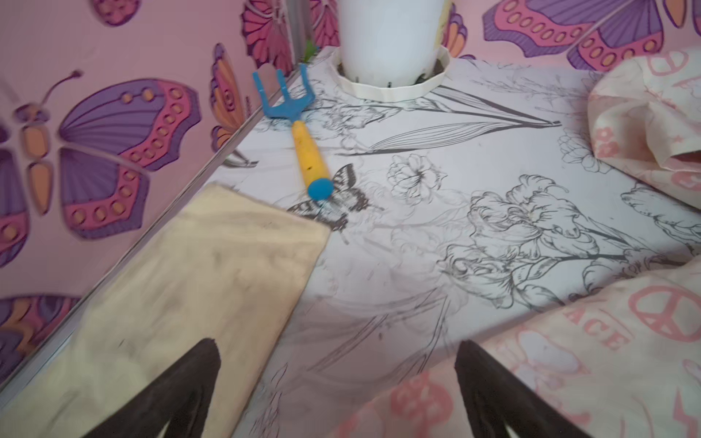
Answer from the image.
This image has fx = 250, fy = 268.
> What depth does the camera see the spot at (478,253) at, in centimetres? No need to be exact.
19 cm.
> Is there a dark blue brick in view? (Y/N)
N.
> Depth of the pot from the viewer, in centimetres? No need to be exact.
29 cm.
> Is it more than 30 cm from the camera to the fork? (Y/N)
N.
